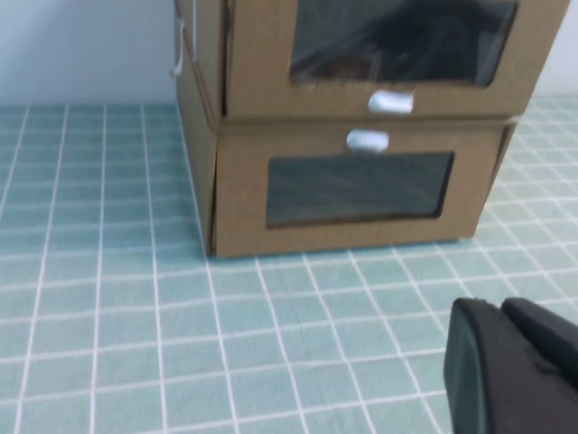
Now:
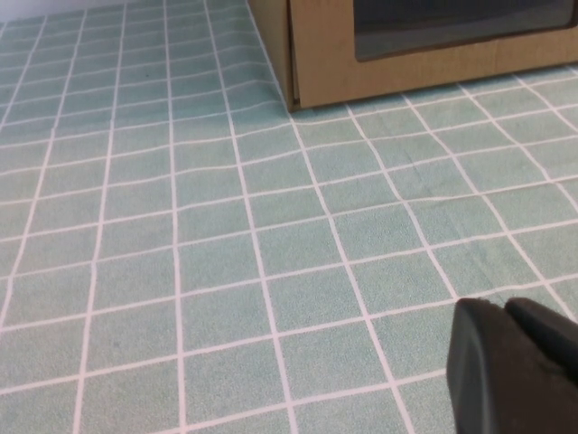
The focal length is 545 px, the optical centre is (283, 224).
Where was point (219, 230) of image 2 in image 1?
[133, 376]
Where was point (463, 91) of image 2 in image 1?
[349, 255]
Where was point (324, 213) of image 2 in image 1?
[223, 369]
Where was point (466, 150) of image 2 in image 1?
[342, 317]
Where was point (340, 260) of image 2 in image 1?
[230, 418]
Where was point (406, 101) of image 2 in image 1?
[304, 258]
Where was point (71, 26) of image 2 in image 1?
[13, 124]
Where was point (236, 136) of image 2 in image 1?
[157, 276]
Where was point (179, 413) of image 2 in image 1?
out of view
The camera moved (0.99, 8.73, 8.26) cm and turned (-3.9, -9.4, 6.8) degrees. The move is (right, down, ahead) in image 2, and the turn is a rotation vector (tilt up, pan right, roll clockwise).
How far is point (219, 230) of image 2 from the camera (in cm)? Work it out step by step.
Match in image 1: (133, 376)
Lens distortion: small
Corrected for the turn = (133, 376) rotated by (3.9, 9.4, -6.8) degrees = (243, 344)
Shift in y = 344 − 230 = 114 px
Pixels from centre = 344 − 224 = 120 px
Depth = (focal length × move down − pixels from centre × move ahead) ÷ shift = (545 × 8.73 − 120 × 8.26) ÷ 114 = (4757.85 − 991.2) ÷ 114 = 3766.65 ÷ 114 = 33.0 cm
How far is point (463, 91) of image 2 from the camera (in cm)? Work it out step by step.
Match in image 1: (349, 255)
Lens distortion: small
Corrected for the turn = (349, 255) rotated by (3.9, 9.4, -6.8) degrees = (443, 205)
Shift in y = 205 − 91 = 114 px
Pixels from centre = 205 − 224 = -19 px
Depth = (focal length × move down − pixels from centre × move ahead) ÷ shift = (545 × 8.73 − (-19) × 8.26) ÷ 114 = (4757.85 − (-156.94)) ÷ 114 = 4914.79 ÷ 114 = 43.1 cm
